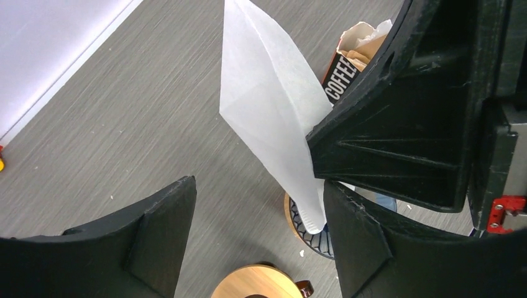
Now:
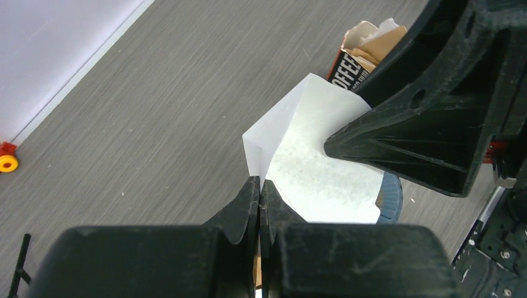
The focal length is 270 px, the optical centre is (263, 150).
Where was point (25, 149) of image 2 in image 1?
[11, 150]
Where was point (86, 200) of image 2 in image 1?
[74, 203]
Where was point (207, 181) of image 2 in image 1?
[198, 185]
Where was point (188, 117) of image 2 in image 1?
[180, 118]
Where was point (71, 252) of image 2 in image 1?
on the gripper
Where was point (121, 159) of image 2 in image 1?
[110, 162]
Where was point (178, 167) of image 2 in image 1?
[169, 170]
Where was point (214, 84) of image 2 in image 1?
[206, 84]
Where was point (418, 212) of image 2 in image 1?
[414, 219]
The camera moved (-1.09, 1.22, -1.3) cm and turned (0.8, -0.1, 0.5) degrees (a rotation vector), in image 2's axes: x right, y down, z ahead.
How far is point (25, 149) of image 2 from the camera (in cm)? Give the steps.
Match in image 1: (11, 150)
Lens distortion: small
With the camera's turn undone = (11, 150) rotated by (-0.8, 0.1, -0.5) degrees = (12, 156)
Shift in x = 12 - 25 = -13 px
Pixels from centre = 12 - 263 = -251 px
Depth = (focal length × move right - pixels from centre × move ahead) / shift = (270 × (-1.09) - (-251) × (-1.3)) / (-13) = (-294.3 - 326.3) / (-13) = -620.6 / (-13) = 47.7 cm
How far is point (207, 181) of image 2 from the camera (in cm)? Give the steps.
Match in image 1: (198, 185)
Lens distortion: small
With the camera's turn undone = (198, 185) rotated by (-0.8, 0.1, -0.5) degrees = (199, 189)
Shift in x = 199 - 207 = -8 px, too small to triangulate
Depth ≈ 45.4 cm
